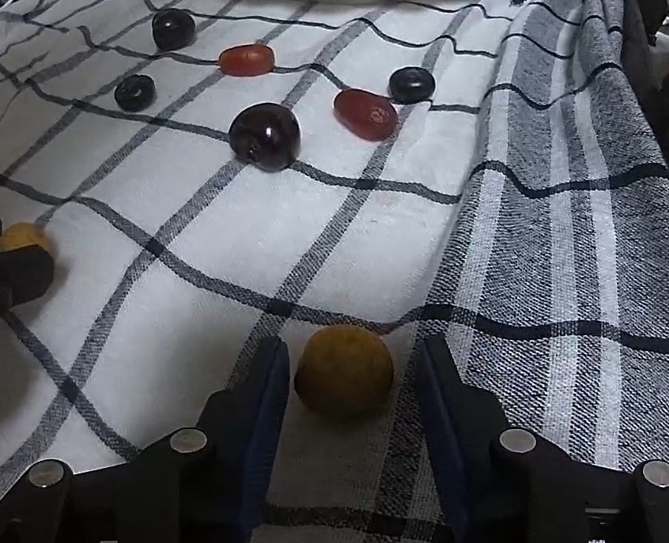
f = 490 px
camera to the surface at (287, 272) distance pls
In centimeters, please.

Maybe 16.5 cm.

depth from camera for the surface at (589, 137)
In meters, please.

Roughly 0.173 m from the viewpoint.

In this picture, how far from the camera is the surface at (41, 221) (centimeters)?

I'd say 17.7 cm.

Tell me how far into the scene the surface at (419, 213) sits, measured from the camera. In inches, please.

That's 7.0 in.

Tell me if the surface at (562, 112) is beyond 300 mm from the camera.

No

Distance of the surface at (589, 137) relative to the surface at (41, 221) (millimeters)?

About 229 mm, straight-line.

